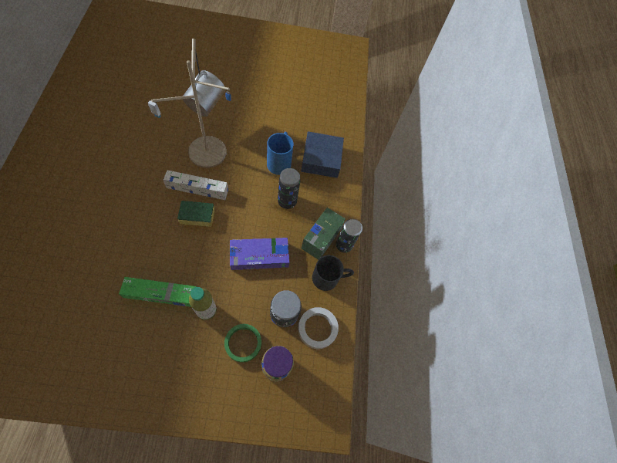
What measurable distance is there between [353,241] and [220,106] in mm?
701

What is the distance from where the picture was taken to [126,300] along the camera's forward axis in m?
1.038

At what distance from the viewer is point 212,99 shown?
1.152m

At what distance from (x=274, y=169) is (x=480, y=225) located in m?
0.636

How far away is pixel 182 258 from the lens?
110.4 cm

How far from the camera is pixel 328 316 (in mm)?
1056

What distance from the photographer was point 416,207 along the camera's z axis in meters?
1.536

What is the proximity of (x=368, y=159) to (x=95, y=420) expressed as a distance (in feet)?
6.664

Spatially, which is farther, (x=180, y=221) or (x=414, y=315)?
(x=414, y=315)

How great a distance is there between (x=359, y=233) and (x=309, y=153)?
349 mm

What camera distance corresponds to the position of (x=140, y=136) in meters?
1.265

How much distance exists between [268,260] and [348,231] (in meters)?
0.240

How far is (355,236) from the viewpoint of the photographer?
1058 mm

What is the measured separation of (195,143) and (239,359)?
704mm

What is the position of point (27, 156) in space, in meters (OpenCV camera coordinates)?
(-0.875, -0.234, 1.188)

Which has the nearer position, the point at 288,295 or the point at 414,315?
the point at 288,295

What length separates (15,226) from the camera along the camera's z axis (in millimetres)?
1090

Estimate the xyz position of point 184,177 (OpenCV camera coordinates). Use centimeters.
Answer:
(-37.8, -16.6, 116.5)

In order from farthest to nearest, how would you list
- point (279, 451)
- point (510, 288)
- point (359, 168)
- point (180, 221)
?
point (279, 451), point (359, 168), point (180, 221), point (510, 288)

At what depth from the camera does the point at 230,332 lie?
1.010 meters

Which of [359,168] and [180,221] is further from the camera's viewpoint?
[359,168]

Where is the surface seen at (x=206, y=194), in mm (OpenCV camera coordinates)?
(-318, -114, 1189)

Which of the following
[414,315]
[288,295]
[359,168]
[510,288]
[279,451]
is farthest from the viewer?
[279,451]
